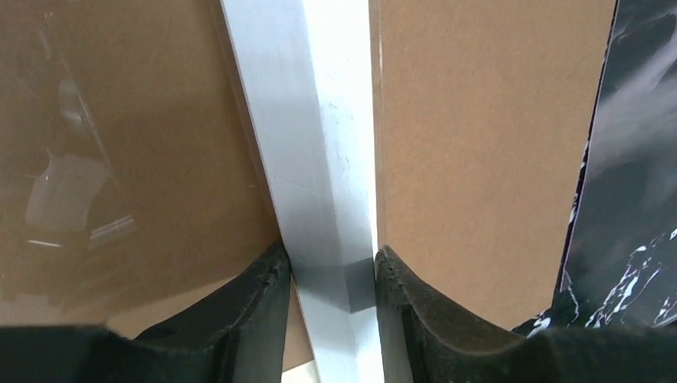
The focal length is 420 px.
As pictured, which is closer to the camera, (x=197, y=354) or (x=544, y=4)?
(x=197, y=354)

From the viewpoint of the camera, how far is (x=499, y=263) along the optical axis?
0.212 m

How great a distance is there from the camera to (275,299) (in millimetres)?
109

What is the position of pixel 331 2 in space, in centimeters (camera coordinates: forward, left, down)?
(9.1, 0.1, -4.0)

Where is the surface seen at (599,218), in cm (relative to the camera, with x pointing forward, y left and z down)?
(23.4, -14.6, 1.5)

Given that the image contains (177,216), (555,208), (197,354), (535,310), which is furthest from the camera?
(535,310)

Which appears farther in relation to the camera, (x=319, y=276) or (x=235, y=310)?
(x=319, y=276)

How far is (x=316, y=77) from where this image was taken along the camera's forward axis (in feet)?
0.323

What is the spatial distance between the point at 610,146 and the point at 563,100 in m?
0.054

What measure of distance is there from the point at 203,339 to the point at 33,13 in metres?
0.077

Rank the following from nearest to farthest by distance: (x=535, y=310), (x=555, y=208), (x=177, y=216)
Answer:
1. (x=177, y=216)
2. (x=555, y=208)
3. (x=535, y=310)

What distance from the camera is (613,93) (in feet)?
0.597

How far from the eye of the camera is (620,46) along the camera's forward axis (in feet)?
0.553

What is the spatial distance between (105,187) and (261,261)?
46 millimetres

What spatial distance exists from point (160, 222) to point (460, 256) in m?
0.132

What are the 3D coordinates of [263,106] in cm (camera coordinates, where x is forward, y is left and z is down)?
(10.9, 1.9, -2.2)

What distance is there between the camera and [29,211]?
0.107 metres

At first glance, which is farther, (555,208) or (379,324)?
(555,208)

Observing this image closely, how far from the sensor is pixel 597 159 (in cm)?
20.3

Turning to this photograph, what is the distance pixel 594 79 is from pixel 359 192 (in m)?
0.120

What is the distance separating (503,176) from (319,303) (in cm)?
9.3

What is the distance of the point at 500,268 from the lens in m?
0.215

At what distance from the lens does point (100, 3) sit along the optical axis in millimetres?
91
